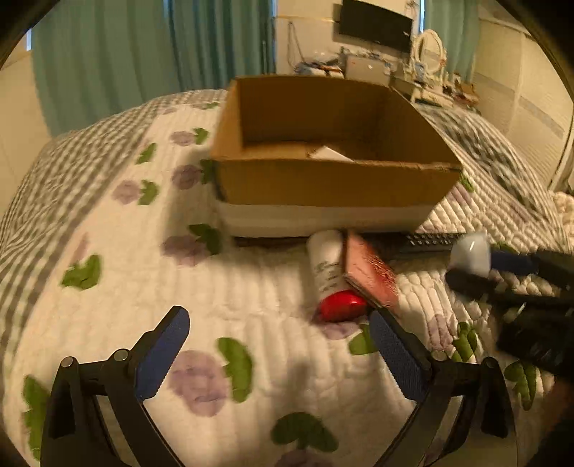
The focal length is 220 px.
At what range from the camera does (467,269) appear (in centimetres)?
10.0

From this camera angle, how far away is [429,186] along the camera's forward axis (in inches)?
5.99

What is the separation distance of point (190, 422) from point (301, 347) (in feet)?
0.323

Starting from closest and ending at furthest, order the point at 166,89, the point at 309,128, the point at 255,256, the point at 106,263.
the point at 106,263
the point at 255,256
the point at 309,128
the point at 166,89

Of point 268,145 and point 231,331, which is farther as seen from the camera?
point 268,145

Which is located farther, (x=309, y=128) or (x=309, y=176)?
(x=309, y=128)

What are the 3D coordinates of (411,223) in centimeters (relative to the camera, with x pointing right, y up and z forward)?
(13.7, 2.3, 20.0)

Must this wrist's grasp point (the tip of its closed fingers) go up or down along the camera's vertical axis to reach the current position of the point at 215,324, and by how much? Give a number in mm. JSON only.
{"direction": "down", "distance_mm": 25}

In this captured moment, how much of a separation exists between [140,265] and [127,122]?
0.372 metres

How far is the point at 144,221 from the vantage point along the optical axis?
0.642ft

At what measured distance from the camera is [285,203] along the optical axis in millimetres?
162

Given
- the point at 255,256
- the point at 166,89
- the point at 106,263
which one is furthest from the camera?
the point at 166,89

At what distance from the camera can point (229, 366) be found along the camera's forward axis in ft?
0.452

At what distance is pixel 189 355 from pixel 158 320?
0.114 ft

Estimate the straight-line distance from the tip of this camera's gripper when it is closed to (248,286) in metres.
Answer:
0.059

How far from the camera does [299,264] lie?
201 mm

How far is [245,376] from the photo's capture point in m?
0.136

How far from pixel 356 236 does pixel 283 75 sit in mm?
219

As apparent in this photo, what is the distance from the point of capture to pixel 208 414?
109mm

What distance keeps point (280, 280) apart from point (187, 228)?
10.7 centimetres

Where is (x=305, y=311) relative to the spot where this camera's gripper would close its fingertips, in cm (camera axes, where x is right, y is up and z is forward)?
(2.1, -1.7, 3.9)

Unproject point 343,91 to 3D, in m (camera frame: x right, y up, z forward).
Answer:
(0.087, 0.211, 0.238)

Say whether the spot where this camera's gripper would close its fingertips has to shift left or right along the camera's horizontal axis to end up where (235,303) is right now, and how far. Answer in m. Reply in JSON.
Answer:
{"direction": "left", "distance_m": 0.035}

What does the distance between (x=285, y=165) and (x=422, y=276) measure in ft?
0.581

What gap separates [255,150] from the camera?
294mm

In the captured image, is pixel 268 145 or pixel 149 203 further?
pixel 268 145

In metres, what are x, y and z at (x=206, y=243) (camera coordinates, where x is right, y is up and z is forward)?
(-0.069, 0.003, 0.204)
